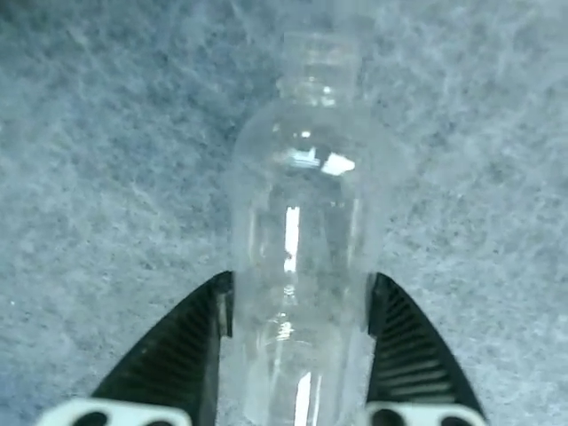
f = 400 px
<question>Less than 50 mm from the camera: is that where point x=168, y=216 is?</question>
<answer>Nope</answer>
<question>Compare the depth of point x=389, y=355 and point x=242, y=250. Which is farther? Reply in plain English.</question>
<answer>Point x=242, y=250 is farther.</answer>
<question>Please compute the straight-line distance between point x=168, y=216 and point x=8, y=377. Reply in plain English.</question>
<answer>About 117 mm apart.</answer>
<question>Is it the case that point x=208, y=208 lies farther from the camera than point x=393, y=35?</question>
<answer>Yep</answer>
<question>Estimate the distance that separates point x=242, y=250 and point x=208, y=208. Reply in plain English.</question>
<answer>Best guess: 18 mm.</answer>
